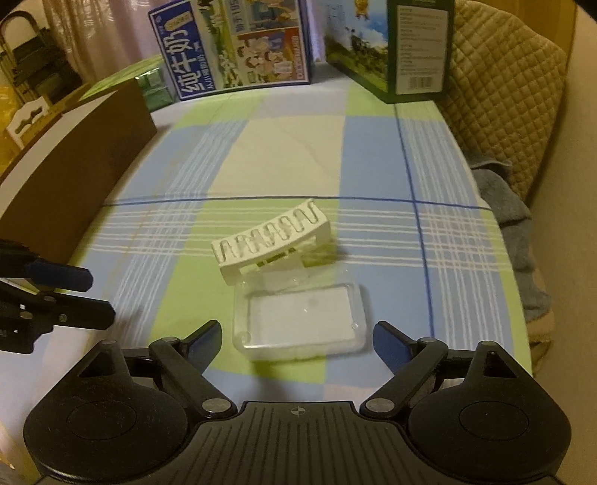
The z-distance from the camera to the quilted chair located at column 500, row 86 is 0.394 metres.
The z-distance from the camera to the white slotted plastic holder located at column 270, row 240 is 0.187 metres.
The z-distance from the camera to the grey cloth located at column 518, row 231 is 0.463 metres.
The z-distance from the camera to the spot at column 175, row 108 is 0.453 metres.
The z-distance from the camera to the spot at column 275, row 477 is 0.036 metres.
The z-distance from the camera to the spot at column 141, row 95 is 0.340 metres.
